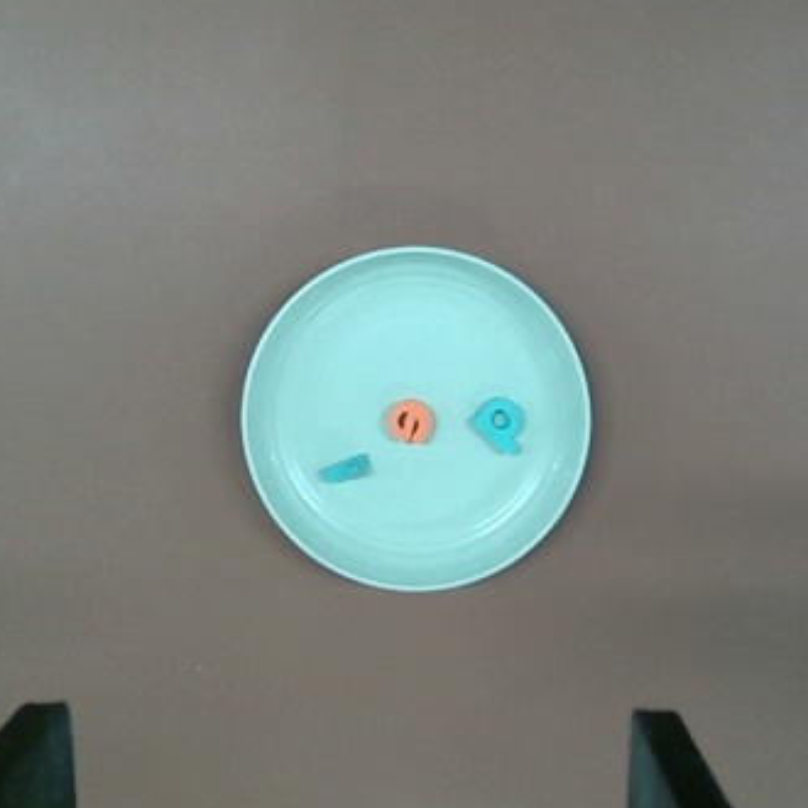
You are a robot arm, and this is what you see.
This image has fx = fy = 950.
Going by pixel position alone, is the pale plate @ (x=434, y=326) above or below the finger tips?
above
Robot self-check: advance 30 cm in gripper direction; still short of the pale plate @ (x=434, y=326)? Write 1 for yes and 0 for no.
1
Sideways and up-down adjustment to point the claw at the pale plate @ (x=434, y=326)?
right: 2.2 cm, up: 4.9 cm
